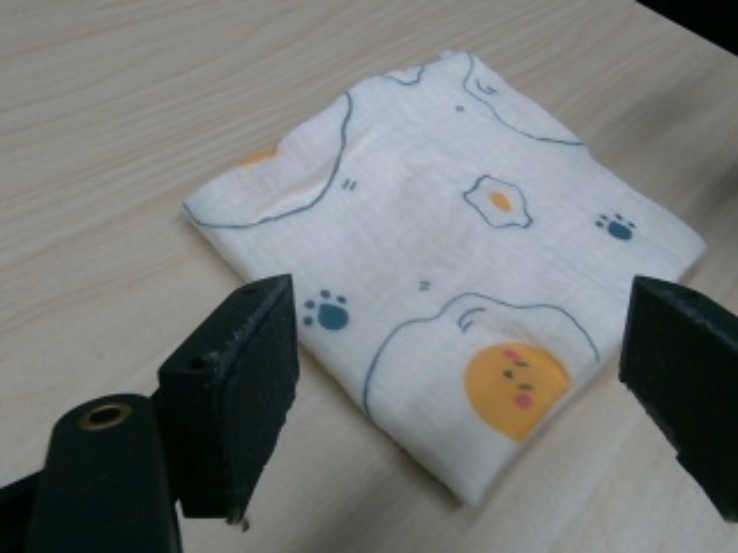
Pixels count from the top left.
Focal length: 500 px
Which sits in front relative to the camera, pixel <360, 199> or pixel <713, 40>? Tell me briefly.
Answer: In the depth comparison of pixel <360, 199> and pixel <713, 40>, the closer one is pixel <360, 199>.
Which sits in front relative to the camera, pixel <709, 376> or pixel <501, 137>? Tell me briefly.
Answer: In the depth comparison of pixel <709, 376> and pixel <501, 137>, the closer one is pixel <709, 376>.
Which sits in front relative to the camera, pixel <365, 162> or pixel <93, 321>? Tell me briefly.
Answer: In the depth comparison of pixel <365, 162> and pixel <93, 321>, the closer one is pixel <93, 321>.
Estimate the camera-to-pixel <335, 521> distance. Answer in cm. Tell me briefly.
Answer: The estimated depth of pixel <335, 521> from the camera is 14.0cm.
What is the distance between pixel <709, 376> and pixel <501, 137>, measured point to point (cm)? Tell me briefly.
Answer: The estimated distance from pixel <501, 137> to pixel <709, 376> is 16.4cm.
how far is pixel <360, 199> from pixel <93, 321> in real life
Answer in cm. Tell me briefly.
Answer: distance from pixel <93, 321> to pixel <360, 199> is roughly 9.8cm
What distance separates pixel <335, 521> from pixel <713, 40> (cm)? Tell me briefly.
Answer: The distance from pixel <335, 521> to pixel <713, 40> is 40.1cm.
